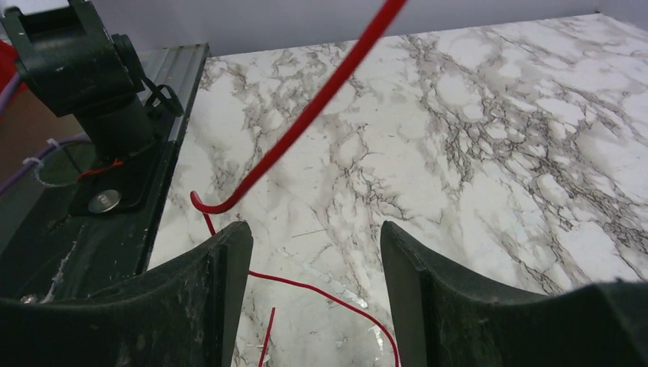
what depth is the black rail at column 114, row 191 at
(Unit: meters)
0.327 m from the camera.
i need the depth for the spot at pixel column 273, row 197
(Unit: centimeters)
31.9 cm.
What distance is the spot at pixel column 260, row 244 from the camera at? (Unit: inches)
I'd estimate 11.1 in.
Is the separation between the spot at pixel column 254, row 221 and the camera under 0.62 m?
Yes.
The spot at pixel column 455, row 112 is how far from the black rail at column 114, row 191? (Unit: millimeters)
I'd say 386 mm.
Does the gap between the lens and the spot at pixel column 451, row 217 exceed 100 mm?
Yes.
